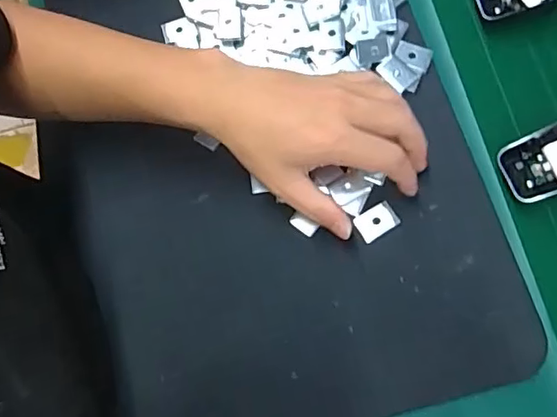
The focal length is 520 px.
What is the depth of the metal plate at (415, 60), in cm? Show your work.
Opposite edges: (397, 45), (430, 65)
Real size ~ 3.0 cm
Size in the image = sqrt((430 - 397)**2 + (65 - 45)**2) = 39 px
Depth = focal length * real size / size in the image = 520 * 3.0 / 39 = 40.0 cm
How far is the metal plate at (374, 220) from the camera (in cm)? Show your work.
Opposite edges: (358, 233), (393, 210)
Real size ~ 3.0 cm
Size in the image = sqrt((393 - 358)**2 + (233 - 210)**2) = 42 px
Depth = focal length * real size / size in the image = 520 * 3.0 / 42 = 37.1 cm
